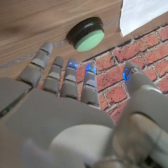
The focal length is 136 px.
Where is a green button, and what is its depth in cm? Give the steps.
Pixel: (87, 37)
Endpoints: (71, 44), (102, 24)
Size in pixels = √((102 − 71)² + (44 − 24)²) = 37 px
Real size ≈ 7.7 cm
Distance = focal length × real size ÷ size in pixels = 136 × 7.7 ÷ 37 = 28.3 cm
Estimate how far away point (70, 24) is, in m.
0.259
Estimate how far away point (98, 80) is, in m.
0.577
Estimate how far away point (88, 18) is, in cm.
26.9
